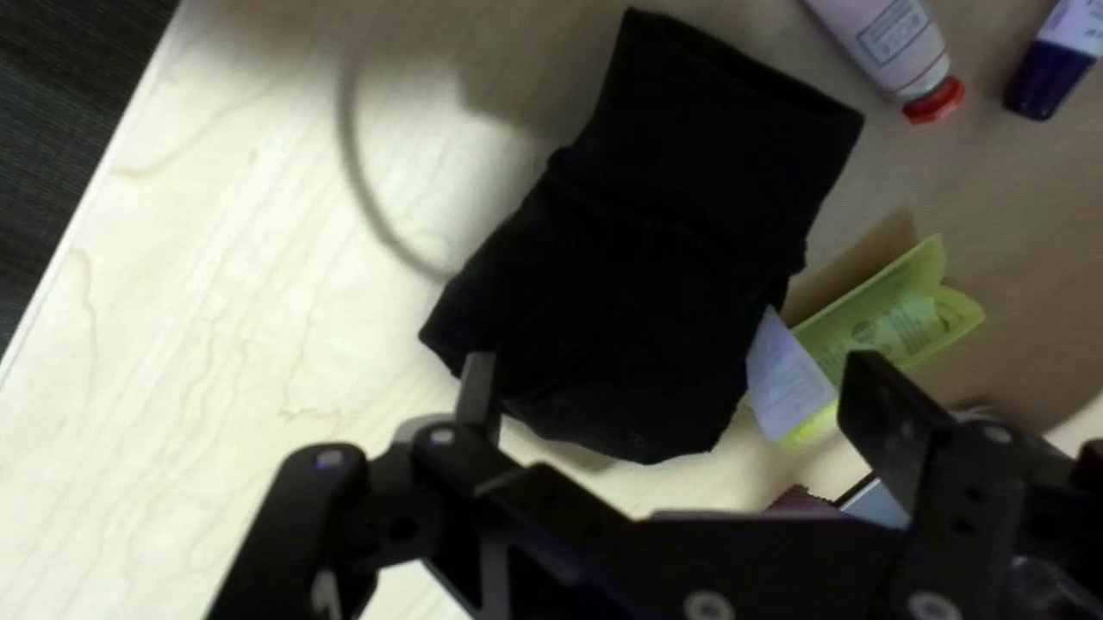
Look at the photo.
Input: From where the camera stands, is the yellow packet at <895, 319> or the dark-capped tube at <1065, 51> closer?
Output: The dark-capped tube is in front.
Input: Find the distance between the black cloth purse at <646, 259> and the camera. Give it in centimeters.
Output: 17.7 cm, roughly.
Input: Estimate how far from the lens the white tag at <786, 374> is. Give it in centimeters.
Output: Estimated at 18.3 cm.
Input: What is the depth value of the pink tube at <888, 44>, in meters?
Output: 0.176 m.
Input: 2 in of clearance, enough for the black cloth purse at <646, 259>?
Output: no
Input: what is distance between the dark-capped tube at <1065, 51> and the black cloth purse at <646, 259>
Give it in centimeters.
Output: They're about 13.8 cm apart.
